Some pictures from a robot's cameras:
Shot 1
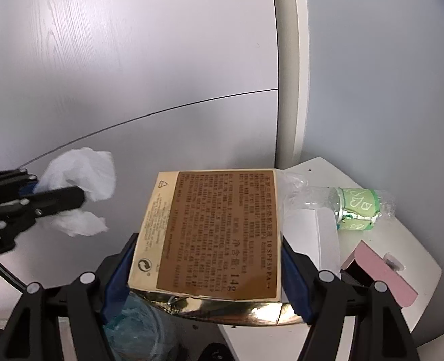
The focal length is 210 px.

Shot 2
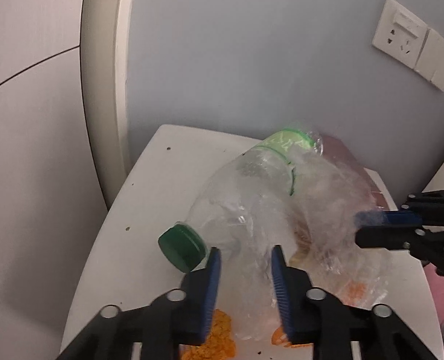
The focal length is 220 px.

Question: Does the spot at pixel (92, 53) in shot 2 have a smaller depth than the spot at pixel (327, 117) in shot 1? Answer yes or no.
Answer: Yes

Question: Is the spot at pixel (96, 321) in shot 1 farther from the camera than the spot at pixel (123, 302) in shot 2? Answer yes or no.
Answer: No

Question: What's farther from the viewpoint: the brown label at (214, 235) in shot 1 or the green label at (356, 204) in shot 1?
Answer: The green label

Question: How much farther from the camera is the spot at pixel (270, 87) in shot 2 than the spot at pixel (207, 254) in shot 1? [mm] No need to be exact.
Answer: 179 millimetres

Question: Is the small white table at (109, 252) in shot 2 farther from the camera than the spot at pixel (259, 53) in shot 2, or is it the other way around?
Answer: The spot at pixel (259, 53) in shot 2

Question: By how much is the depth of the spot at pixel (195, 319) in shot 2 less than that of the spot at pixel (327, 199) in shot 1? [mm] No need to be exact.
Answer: 202 millimetres

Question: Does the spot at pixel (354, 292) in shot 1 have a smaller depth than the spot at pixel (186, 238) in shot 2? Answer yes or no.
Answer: Yes

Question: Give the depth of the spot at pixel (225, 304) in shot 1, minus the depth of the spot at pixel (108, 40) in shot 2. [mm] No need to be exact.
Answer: -133 millimetres

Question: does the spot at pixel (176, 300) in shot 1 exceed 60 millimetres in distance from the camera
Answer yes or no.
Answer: Yes

